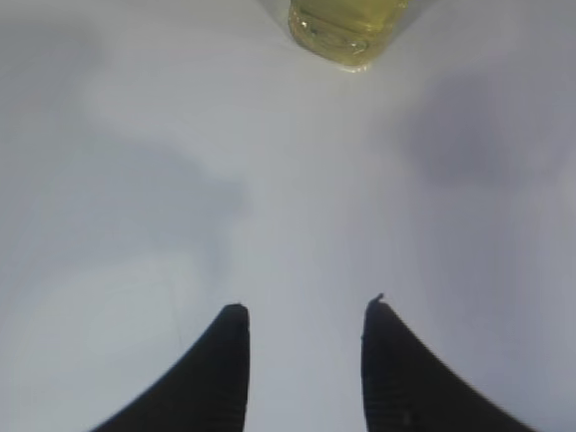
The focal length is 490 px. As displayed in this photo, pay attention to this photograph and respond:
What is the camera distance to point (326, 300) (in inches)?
11.66

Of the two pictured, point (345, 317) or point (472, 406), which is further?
point (345, 317)

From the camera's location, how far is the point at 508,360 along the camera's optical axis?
30.0cm

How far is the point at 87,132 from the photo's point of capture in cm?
29.4

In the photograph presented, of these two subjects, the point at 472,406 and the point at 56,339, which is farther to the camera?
the point at 56,339

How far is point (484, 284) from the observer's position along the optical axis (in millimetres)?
301

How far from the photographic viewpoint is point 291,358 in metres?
0.29

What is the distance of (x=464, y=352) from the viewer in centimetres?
29.9

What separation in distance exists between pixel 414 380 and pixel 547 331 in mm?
262

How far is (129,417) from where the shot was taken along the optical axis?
2.91 inches

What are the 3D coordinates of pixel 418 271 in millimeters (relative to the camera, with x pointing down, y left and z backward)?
(34, -80, -300)

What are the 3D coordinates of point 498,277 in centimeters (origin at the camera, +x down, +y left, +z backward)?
(3.8, -12.9, -30.2)

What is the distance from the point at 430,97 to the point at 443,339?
0.491 feet

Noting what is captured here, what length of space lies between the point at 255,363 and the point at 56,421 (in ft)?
0.38

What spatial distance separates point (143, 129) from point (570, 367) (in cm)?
29.8

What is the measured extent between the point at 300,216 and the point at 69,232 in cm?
13.6

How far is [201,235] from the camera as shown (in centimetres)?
29.4

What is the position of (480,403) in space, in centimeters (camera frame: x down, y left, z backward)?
(2.9, -3.0, -7.7)

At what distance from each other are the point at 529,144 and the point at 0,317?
333mm

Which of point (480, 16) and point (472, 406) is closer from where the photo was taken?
point (472, 406)

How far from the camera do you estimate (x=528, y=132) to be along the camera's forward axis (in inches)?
12.10
